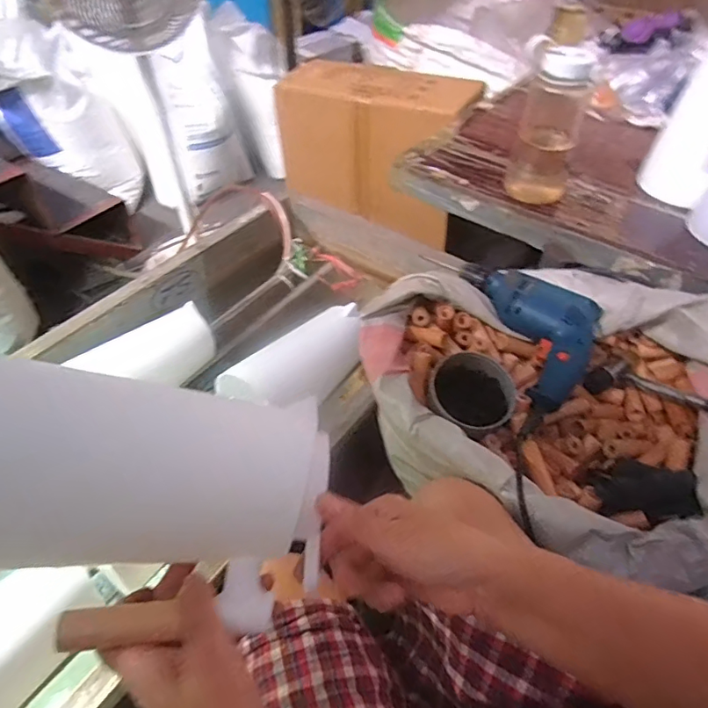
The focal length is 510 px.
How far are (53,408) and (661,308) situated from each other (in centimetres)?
65.8

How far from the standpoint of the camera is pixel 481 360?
2.135 feet

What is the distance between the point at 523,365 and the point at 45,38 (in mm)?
1736

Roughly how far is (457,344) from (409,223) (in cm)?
56.3

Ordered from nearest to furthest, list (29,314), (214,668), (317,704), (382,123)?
(214,668) → (317,704) → (382,123) → (29,314)

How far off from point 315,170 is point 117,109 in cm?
100.8

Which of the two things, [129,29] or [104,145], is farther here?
[104,145]

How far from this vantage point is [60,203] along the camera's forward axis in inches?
55.00

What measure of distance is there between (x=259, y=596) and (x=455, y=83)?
3.607ft

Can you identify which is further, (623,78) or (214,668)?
(623,78)

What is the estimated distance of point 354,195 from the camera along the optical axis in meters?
1.198

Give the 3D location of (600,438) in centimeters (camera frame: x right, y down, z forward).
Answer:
(29.9, 10.3, 61.9)

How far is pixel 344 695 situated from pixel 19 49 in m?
1.774

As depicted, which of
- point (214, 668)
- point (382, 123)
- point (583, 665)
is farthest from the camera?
point (382, 123)

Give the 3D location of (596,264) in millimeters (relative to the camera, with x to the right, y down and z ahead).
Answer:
(351, -129, 739)

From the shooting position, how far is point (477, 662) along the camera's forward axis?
44.9cm

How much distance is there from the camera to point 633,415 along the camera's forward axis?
66.6 cm

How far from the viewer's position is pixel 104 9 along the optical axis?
1092mm

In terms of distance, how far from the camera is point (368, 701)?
16.28 inches

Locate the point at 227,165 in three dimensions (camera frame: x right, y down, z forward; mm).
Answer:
(-476, -706, 1911)

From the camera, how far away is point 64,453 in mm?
315

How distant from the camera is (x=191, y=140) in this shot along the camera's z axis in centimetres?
170.6

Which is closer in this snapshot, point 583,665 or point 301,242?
point 583,665
